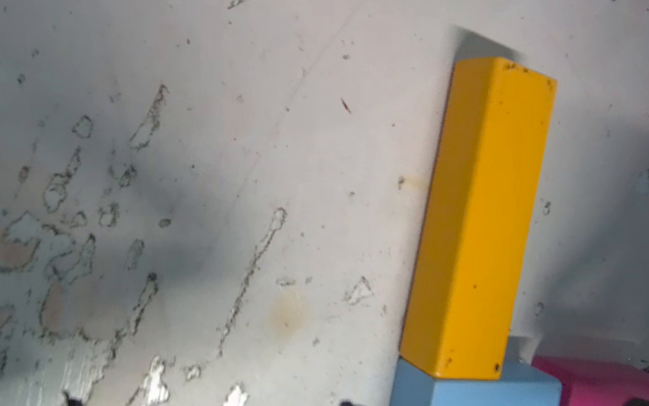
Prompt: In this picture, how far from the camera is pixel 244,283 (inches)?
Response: 5.1 inches.

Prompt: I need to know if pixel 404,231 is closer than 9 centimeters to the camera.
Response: Nope.

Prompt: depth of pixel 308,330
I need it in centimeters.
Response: 14.6 centimeters.

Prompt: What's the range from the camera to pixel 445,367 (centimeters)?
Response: 15.8 centimeters.

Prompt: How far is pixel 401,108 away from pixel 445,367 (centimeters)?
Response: 7.3 centimeters.

